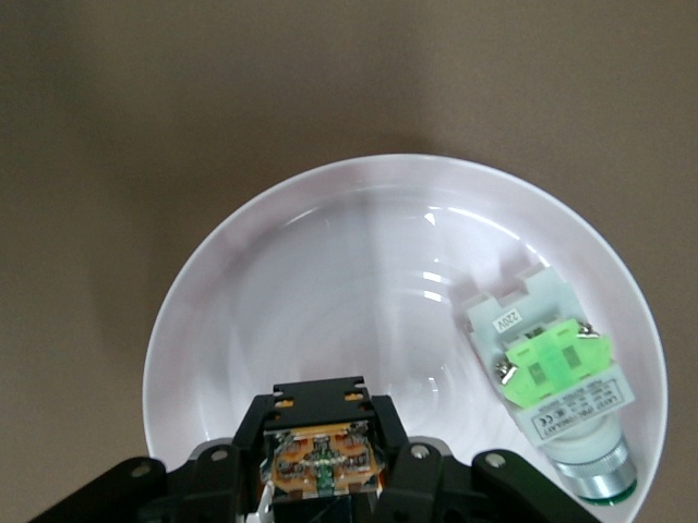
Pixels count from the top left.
**Which one's nearer, the green-centred component near (551, 376) or the pink plate near (328, 283)?**
The green-centred component

**Can you tell if the spot at (477, 197) is more than 210 millimeters away from the camera?**
No

**Along the viewing direction, how far away is the orange switch near (319, 459)?**
119 millimeters

**Please tell me the depth of the spot at (651, 121) as seen from the camera.**
149 millimeters

**Estimate the distance that separates the spot at (634, 488) and the orange switch near (319, 459).**
110 millimeters

**How far away from the viewer does the spot at (513, 162) sit?**
153 millimeters

**From where this photo was taken, how far away is the spot at (119, 271)?**
164 millimeters

